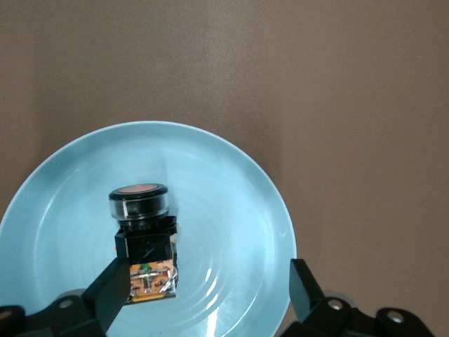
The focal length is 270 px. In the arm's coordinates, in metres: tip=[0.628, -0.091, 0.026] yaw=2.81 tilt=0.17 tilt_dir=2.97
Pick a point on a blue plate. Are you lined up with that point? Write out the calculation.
Blue plate: at (236, 245)
Where the gripper would land: (205, 258)
Offset right in the image ~ 0.022 m
Offset up in the image ~ 0.007 m
Image right, in the arm's axes = (cos(yaw), sin(yaw)) = (cos(2.81), sin(2.81)) = (-0.946, 0.326)
Image up, in the arm's axes = (-sin(yaw), cos(yaw)) = (-0.326, -0.946)
Move = offset right * image right + offset up * image up = 0.022 * (-0.946, 0.326) + 0.007 * (-0.326, -0.946) = (-0.023, 0.001) m
Target = tip + move = (0.628, -0.091) + (-0.023, 0.001) = (0.605, -0.090) m
Length of the move = sqrt((-0.023)**2 + 0.001**2) = 0.023 m
Lined up (within 0.02 m)? 0.023 >= 0.02, so no
